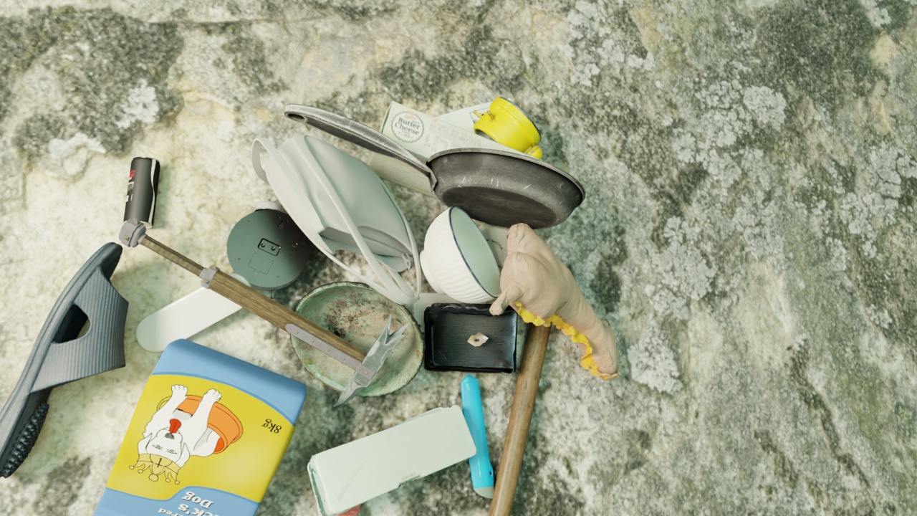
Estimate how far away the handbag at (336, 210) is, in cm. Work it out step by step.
Edge pixels: (264, 138), (408, 306)
True span across the line of sight: about 24.6 cm
Apparent span = sqrt((408 - 264)^2 + (306 - 138)^2) = 221 px
Focal length: about 660 px
Depth = focal length * true span / apparent span = 660 * 24.6 / 221 = 73.5 cm
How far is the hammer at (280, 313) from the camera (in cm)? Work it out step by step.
Edge pixels: (119, 231), (403, 339)
True span across the line of sight: about 33.4 cm
Apparent span = sqrt((403 - 119)^2 + (339 - 231)^2) = 304 px
Depth = focal length * true span / apparent span = 660 * 33.4 / 304 = 72.5 cm
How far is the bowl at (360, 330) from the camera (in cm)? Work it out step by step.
Edge pixels: (290, 340), (423, 340)
True span across the line of sight: about 15.4 cm
Apparent span = 423 - 290 = 133 px
Depth = focal length * true span / apparent span = 660 * 15.4 / 133 = 76.4 cm
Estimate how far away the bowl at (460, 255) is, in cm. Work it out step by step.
Edge pixels: (459, 208), (459, 302)
True span across the line of sight: about 11.0 cm
Apparent span = 302 - 208 = 94 px
Depth = focal length * true span / apparent span = 660 * 11.0 / 94 = 77.2 cm
